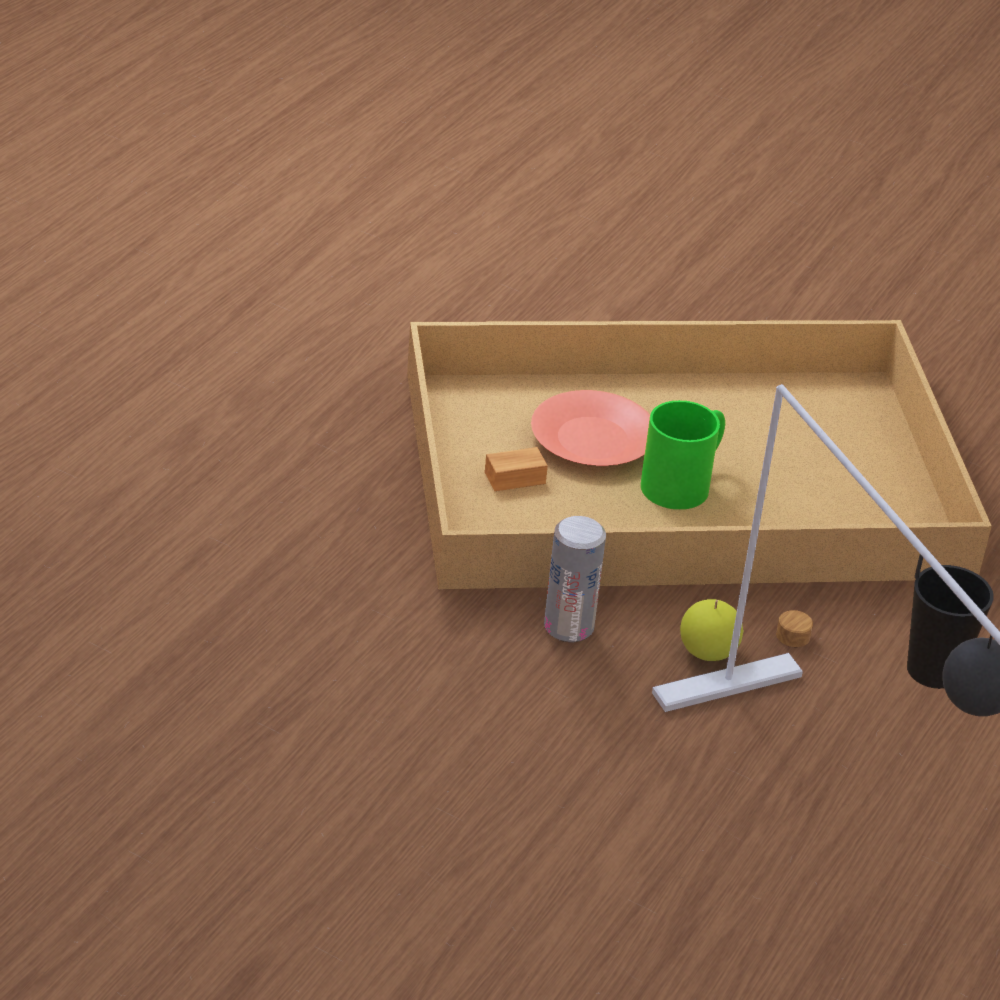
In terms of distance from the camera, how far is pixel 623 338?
9.278ft

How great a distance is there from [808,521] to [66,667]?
2.775 feet

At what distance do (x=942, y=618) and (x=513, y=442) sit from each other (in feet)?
2.715

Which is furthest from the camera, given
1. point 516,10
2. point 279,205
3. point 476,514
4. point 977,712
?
point 516,10

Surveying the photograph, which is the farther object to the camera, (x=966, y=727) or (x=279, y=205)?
(x=279, y=205)

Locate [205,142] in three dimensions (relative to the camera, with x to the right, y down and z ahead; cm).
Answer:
(-40.4, -49.1, 323.2)

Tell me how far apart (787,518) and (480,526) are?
1.149ft

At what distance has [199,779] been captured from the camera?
2273mm

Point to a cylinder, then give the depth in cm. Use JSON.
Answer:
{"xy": [794, 628], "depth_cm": 247.9}

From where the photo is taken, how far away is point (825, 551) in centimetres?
255.2

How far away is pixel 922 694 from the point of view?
2.446 meters

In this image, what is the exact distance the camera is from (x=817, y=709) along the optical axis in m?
2.416

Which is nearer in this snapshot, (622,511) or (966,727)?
(966,727)

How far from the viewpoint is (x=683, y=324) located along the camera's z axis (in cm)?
282.5

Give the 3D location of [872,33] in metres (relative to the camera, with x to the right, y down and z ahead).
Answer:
(0.576, -0.722, 3.643)

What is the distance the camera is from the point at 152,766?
7.487ft

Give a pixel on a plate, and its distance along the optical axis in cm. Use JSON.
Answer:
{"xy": [592, 427], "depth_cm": 276.2}

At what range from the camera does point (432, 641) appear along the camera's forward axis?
245.5 cm

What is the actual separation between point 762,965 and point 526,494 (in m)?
0.705
